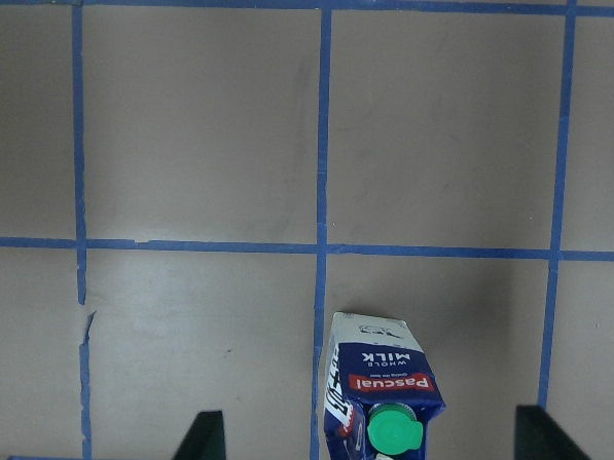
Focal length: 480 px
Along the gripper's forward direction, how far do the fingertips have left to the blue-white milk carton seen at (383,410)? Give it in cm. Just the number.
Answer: 14.1
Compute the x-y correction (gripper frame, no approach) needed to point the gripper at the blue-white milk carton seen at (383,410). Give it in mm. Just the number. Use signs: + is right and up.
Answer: (+20, -62)
